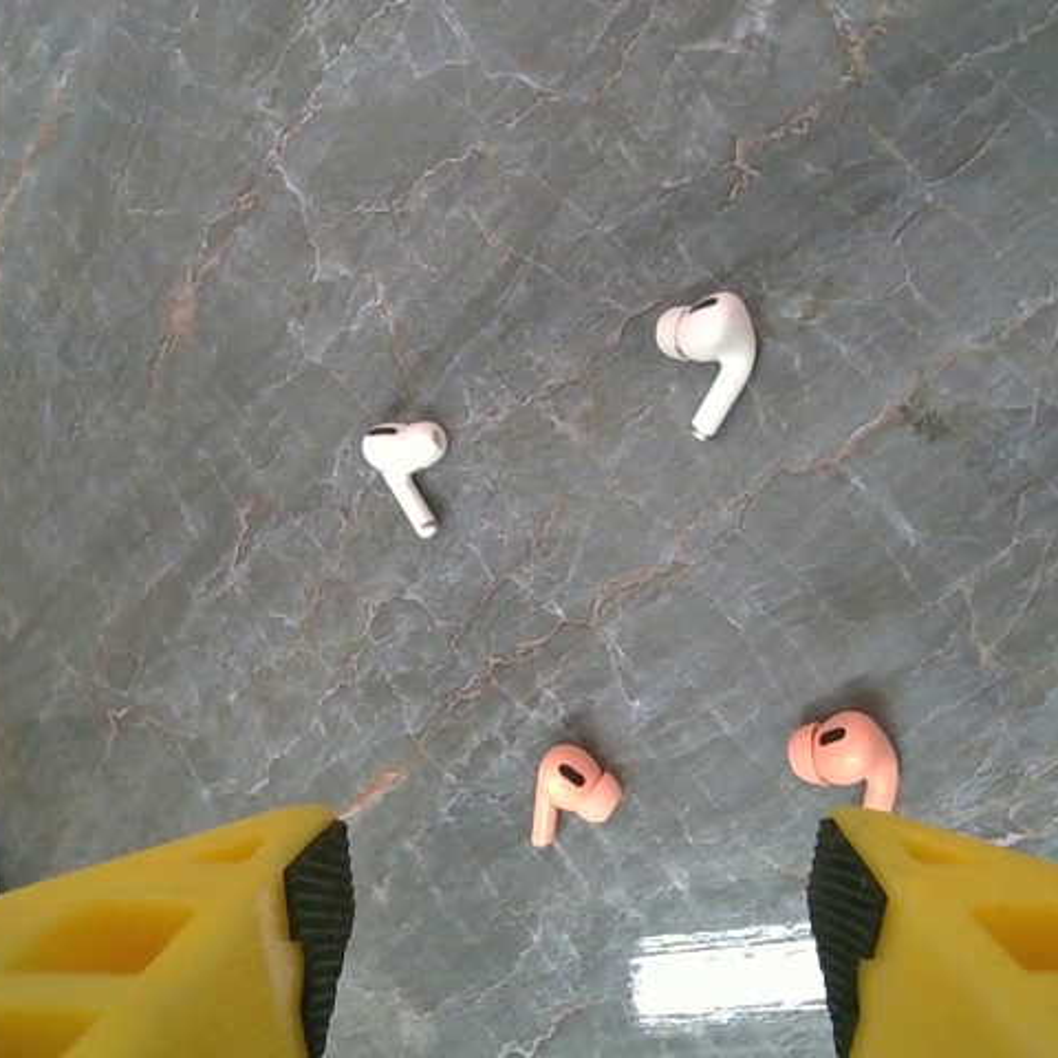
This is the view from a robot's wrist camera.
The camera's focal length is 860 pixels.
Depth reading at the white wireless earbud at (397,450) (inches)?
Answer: 9.2
